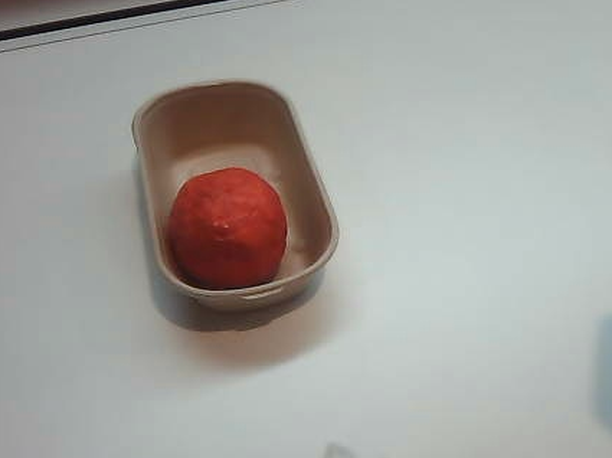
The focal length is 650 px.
What's the camera's distance to the orange @ (228, 226)? In mm, please.
Answer: It's about 395 millimeters away.
What's the length of the vector from the paper lunchbox @ (313, 192) to the orange @ (228, 226)? In mm, please.
Answer: Best guess: 81 millimeters.
Can you tell me which is farther away, the paper lunchbox @ (313, 192) or pixel (441, 454)?
Answer: The paper lunchbox @ (313, 192), by depth.
Which is nearer in depth, pixel (2, 297) or pixel (537, 61)?
Answer: That would be pixel (2, 297).
At what distance from the camera does pixel (90, 23) appear? In mm, please.
Answer: 626 millimeters from the camera.
In the actual world, pixel (2, 297) is how far from pixel (235, 58)? In mm, please.
Answer: Straight line: 282 millimeters.
